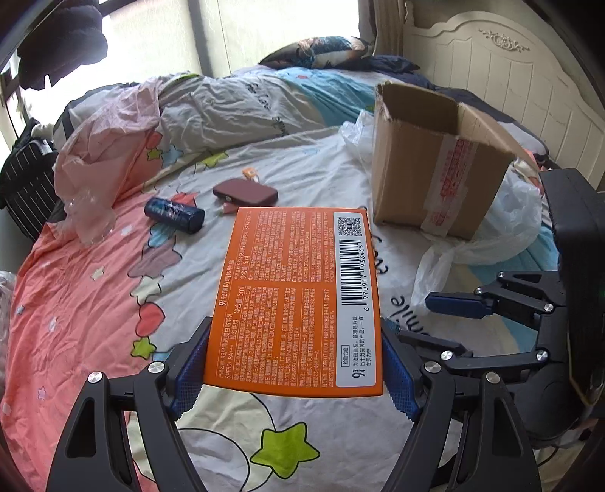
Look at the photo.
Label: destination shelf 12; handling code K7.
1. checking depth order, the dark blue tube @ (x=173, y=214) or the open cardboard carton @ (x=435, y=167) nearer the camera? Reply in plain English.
The open cardboard carton, it seems.
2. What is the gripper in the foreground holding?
An orange box
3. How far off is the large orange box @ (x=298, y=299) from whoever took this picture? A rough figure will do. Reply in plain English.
The large orange box @ (x=298, y=299) sits about 100mm away.
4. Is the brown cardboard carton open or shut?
Open
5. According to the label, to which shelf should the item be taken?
The item should be taken to shelf 12.
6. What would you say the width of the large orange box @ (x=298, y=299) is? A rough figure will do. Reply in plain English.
Just about 73mm.
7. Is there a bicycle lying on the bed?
No
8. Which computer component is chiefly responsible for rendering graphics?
The graphics processing unit
